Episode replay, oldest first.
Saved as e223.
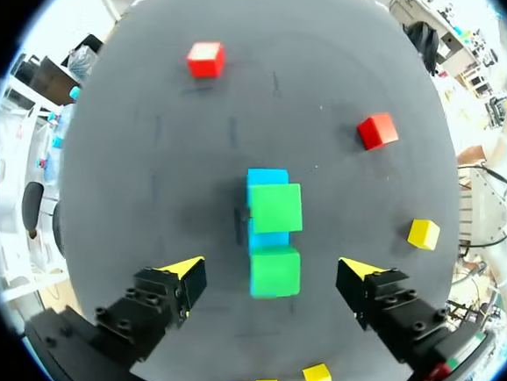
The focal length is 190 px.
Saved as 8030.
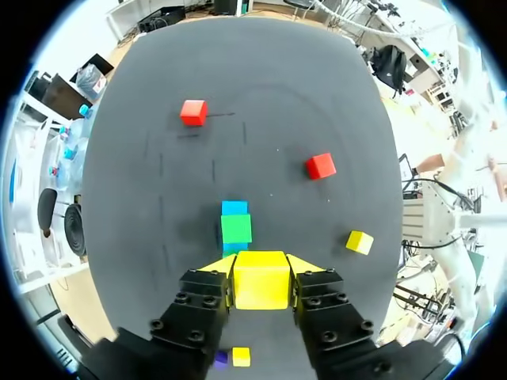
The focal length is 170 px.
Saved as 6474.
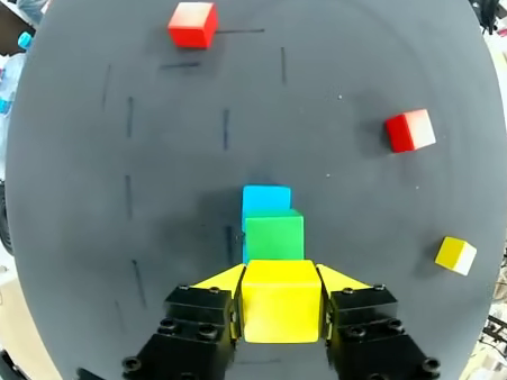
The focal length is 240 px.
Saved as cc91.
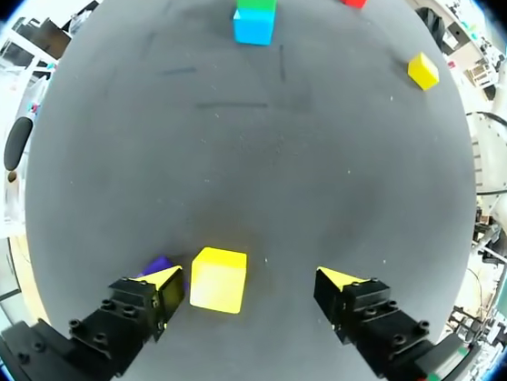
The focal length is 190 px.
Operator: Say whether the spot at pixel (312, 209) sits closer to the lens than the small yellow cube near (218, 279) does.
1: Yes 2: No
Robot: 2
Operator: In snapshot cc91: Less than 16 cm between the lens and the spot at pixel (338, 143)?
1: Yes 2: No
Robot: 1
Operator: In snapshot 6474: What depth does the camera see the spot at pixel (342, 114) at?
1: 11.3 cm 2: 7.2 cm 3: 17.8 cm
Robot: 3
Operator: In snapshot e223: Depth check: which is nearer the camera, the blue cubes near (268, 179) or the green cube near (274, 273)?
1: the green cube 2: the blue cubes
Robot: 1
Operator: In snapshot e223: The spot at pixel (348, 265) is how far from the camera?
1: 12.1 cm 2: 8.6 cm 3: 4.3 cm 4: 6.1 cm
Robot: 2
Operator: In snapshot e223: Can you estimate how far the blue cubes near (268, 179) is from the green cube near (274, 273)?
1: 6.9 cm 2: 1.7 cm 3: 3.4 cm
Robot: 1
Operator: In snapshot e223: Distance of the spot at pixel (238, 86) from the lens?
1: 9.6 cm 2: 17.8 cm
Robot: 2
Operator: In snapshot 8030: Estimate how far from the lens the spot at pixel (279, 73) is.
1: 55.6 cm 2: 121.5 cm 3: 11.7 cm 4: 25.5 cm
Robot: 4
